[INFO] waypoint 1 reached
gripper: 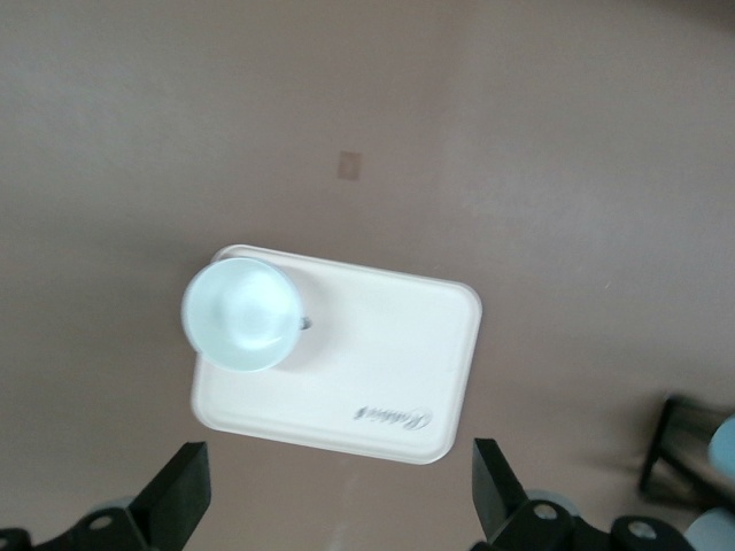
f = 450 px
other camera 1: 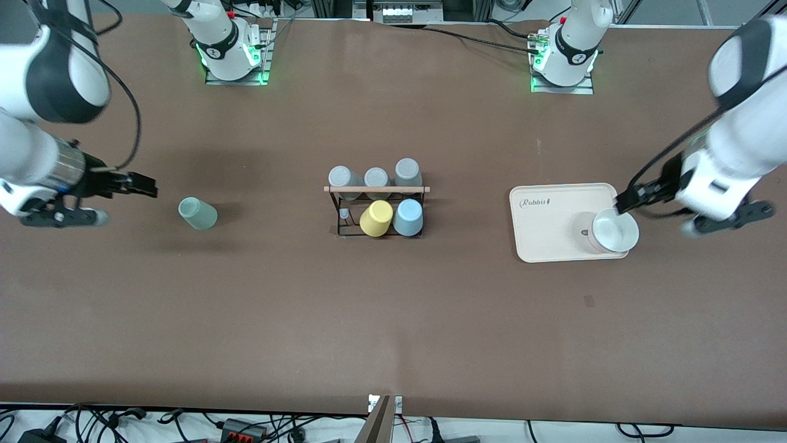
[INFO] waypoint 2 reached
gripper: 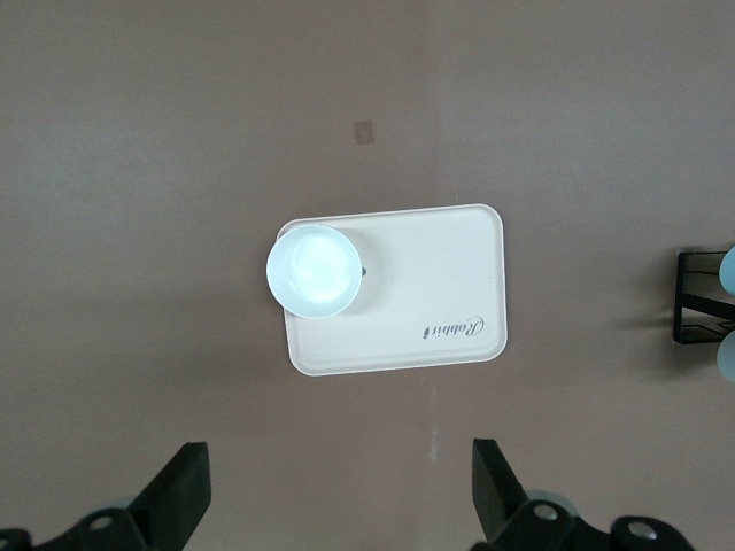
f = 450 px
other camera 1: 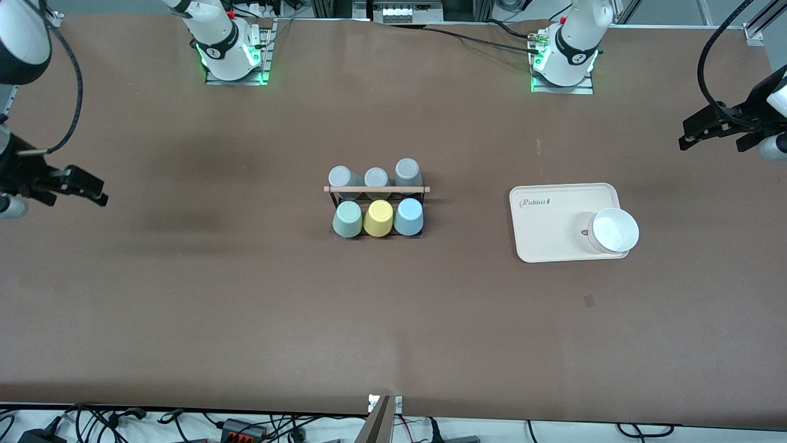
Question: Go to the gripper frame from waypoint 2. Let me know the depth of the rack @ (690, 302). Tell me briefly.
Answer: Depth: 23.6in.

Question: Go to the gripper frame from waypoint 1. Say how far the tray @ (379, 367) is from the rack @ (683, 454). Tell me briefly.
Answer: 14.8in

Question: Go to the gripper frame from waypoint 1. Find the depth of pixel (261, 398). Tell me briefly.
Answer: Pixel (261, 398) sits about 20.5in away.

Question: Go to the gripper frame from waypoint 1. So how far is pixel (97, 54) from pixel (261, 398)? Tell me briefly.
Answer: About 16.3in, straight-line.

